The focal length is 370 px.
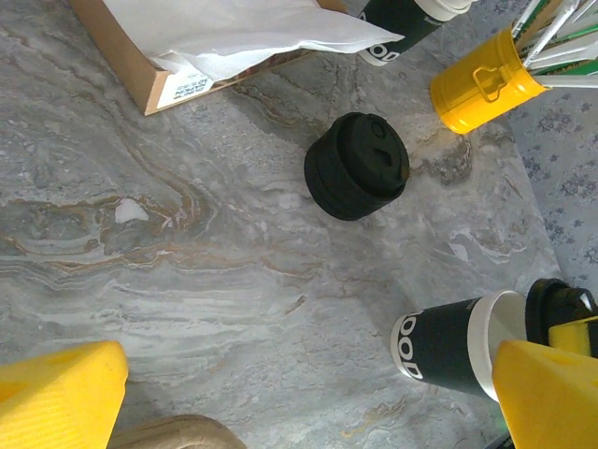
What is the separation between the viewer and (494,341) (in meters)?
0.268

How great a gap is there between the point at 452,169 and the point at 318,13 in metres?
0.260

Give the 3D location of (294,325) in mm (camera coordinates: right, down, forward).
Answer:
(-7, 83, 305)

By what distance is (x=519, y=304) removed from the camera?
278 mm

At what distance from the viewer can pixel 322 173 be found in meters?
0.326

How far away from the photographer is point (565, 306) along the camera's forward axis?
0.797ft

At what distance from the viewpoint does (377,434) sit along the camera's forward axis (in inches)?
12.57

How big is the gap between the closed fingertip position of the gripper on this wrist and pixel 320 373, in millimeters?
231

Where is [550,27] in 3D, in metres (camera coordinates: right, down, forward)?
(0.239, -0.191, 0.351)

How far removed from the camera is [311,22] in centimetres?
31.1

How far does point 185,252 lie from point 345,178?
142mm

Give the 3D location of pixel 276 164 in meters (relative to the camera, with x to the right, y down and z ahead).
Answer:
(-0.025, -0.056, 0.336)

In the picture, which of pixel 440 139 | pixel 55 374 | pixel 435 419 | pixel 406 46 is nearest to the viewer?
pixel 55 374

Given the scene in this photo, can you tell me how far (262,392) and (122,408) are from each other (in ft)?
0.315

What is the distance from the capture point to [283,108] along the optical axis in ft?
1.170

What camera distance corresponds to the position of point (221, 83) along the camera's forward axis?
1.046 ft

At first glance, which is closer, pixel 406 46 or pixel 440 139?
pixel 406 46

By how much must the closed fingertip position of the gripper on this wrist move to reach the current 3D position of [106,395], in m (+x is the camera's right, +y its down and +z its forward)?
(-0.048, 0.005, -0.007)

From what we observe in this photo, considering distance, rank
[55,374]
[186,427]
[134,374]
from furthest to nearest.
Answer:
[134,374] → [186,427] → [55,374]

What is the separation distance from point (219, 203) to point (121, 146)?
0.082 m

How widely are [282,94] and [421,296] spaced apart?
0.253 meters

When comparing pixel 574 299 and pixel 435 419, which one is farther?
pixel 435 419

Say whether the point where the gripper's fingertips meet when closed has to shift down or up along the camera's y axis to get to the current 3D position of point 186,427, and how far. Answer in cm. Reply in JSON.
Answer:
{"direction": "down", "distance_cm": 6.6}

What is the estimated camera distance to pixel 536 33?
39.4 cm

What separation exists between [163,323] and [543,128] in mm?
673

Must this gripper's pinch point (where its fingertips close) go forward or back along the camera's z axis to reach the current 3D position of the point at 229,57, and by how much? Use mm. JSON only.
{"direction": "forward", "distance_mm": 113}

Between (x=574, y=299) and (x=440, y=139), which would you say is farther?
(x=440, y=139)
